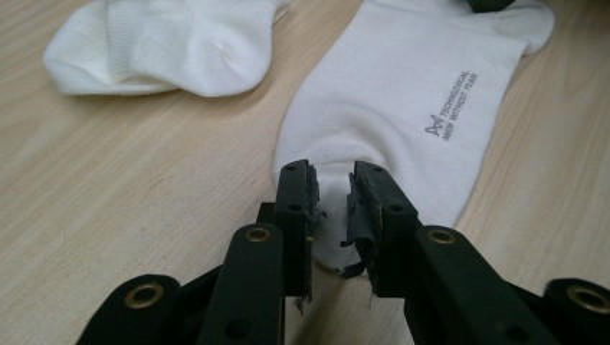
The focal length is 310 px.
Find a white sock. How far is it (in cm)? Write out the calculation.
Position in the image: (394, 104)
Opposite edges: (311, 74), (480, 158)
Apparent size = sqrt((480 - 311)^2 + (158 - 74)^2) = 189 px
Actual size: about 7.8 cm
Distance from the camera = focal length * actual size / apparent size = 310 * 7.8 / 189 = 12.8 cm
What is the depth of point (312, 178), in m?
0.09
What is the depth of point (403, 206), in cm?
7.4
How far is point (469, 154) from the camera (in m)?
0.12
